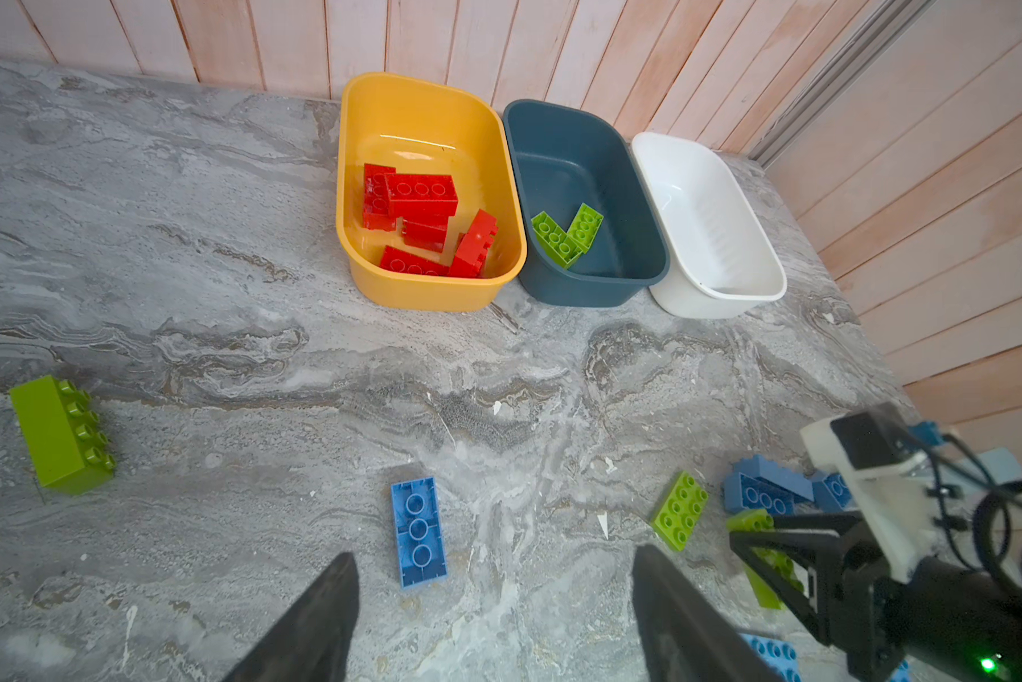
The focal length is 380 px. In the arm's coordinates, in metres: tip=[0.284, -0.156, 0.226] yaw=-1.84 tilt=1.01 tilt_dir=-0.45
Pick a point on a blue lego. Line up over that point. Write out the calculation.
Blue lego: pixel (422, 557)
Going straight down, the gripper lands at: (415, 575)
Error right in the picture ≈ 0.005 m
Error up in the picture ≈ 0.010 m
Picture right, in the arm's axes = (cos(yaw), sin(yaw)) = (cos(-1.84), sin(-1.84)) = (-0.266, -0.964)
Picture up, in the arm's axes = (-sin(yaw), cos(yaw)) = (0.964, -0.266)
Move = error right × picture right + error up × picture up = 0.005 × (-0.266, -0.964) + 0.010 × (0.964, -0.266) = (0.008, -0.007) m
New position = tip + move = (0.284, -0.156) + (0.008, -0.007) = (0.292, -0.163) m
Distance to move = √(0.008² + (-0.007)²) = 0.011 m
Already lined up (within 0.02 m)? 0.011 < 0.02, so yes
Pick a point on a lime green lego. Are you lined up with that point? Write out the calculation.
Lime green lego: pixel (680, 512)
Going straight down, the gripper lands at: (415, 575)
Error right in the picture ≈ 0.230 m
Error up in the picture ≈ 0.046 m
Picture right, in the arm's axes = (cos(yaw), sin(yaw)) = (cos(-1.84), sin(-1.84)) = (-0.266, -0.964)
Picture up, in the arm's axes = (-sin(yaw), cos(yaw)) = (0.964, -0.266)
Move = error right × picture right + error up × picture up = 0.230 × (-0.266, -0.964) + 0.046 × (0.964, -0.266) = (-0.017, -0.234) m
New position = tip + move = (0.284, -0.156) + (-0.017, -0.234) = (0.267, -0.390) m
Distance to move = √((-0.017)² + (-0.234)²) = 0.235 m
Lined up (within 0.02 m)? 0.235 ≥ 0.02, so no
